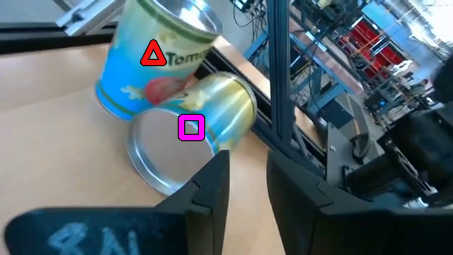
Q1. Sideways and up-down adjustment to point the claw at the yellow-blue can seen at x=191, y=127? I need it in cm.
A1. Left by 3.1 cm; up by 0.8 cm

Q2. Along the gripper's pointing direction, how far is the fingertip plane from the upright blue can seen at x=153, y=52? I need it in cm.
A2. 6.0 cm

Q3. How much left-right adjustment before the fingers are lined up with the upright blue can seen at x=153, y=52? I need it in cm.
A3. Left by 5.8 cm

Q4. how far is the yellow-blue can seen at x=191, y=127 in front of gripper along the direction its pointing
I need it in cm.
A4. 2.8 cm

